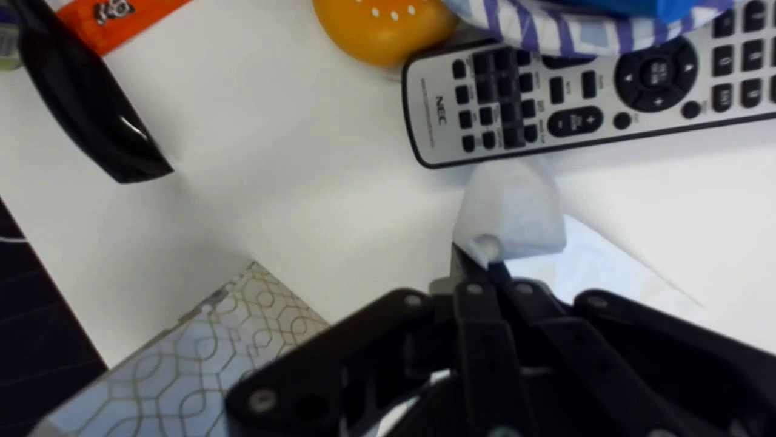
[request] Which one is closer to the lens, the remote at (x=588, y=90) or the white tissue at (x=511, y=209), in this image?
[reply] the white tissue
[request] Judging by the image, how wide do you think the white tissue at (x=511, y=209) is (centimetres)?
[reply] 3.8 centimetres
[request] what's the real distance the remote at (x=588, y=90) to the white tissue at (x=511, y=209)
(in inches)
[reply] 2.8 inches
